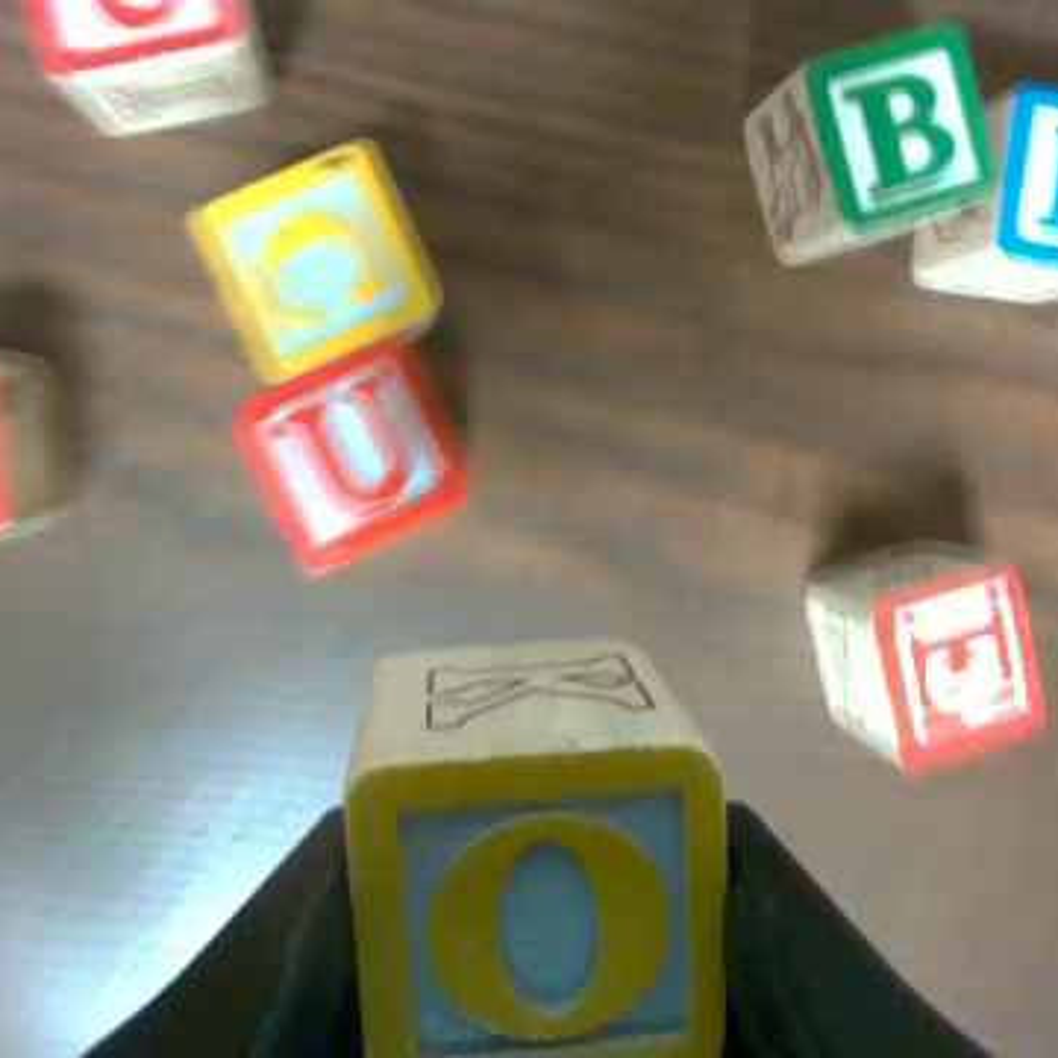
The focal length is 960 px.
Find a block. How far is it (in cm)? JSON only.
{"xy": [530, 783], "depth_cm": 7.5}
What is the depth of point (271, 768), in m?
0.191
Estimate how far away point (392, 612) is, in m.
0.190
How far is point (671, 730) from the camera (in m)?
0.078
